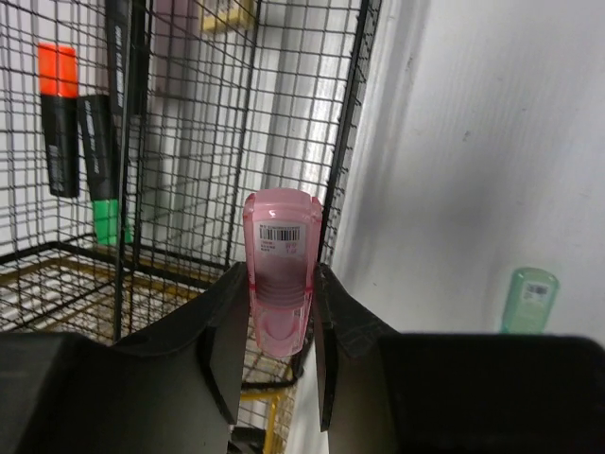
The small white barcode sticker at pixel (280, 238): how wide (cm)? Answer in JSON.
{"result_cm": 1.7}
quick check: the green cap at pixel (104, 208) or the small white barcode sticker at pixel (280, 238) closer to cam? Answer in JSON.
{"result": "small white barcode sticker"}
